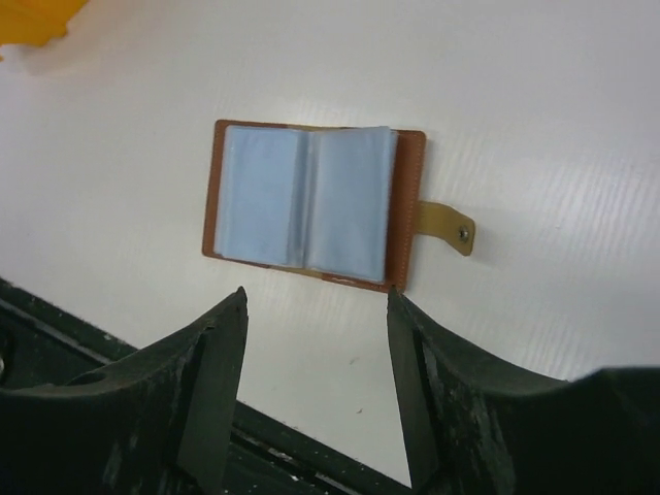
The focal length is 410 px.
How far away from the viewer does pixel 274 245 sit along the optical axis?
28.5 cm

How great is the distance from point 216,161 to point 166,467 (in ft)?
0.85

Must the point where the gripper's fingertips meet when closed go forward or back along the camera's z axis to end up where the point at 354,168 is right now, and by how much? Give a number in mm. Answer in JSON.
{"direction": "forward", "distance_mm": 110}

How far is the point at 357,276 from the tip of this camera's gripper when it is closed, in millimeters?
116

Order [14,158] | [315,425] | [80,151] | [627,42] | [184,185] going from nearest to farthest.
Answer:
[627,42]
[315,425]
[184,185]
[80,151]
[14,158]

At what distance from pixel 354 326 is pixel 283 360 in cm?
6.2

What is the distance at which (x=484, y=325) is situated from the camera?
25.3 centimetres

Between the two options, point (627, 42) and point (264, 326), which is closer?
point (627, 42)

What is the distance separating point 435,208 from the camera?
0.839 feet

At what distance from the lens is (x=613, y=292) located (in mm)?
230

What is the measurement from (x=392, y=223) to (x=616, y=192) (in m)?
0.13

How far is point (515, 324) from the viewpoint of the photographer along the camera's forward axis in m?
0.25

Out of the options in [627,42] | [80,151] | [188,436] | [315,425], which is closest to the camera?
[188,436]

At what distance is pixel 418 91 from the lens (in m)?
0.26

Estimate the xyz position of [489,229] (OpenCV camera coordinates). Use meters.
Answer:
(0.097, -0.013, 0.249)

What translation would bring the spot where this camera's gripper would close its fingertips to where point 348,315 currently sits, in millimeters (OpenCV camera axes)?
(17, 26, 133)

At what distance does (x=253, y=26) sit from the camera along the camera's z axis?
0.965 feet

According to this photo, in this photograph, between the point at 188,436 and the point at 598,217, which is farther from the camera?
the point at 598,217

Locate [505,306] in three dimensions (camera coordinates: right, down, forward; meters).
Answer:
(0.107, 0.035, 0.249)

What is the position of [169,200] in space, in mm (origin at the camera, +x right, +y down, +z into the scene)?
(-132, -40, 326)

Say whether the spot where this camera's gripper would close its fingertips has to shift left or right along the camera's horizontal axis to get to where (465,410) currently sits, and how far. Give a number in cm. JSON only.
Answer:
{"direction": "right", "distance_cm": 2.7}

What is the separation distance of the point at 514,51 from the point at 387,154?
0.321 ft

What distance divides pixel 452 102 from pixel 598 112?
3.21 inches

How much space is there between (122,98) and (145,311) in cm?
18.1

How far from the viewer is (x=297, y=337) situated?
0.970 ft

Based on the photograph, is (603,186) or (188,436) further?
(603,186)

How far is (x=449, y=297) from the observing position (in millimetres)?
259
